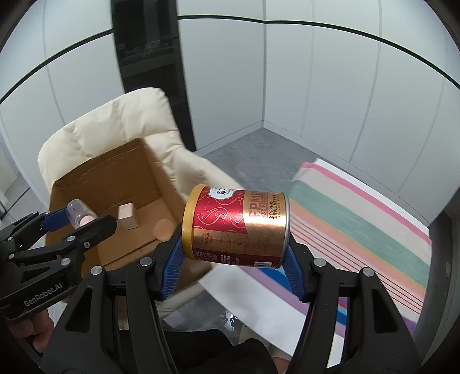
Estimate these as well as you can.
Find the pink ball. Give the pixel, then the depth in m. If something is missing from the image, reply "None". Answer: None
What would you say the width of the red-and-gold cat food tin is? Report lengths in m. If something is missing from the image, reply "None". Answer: around 0.060 m
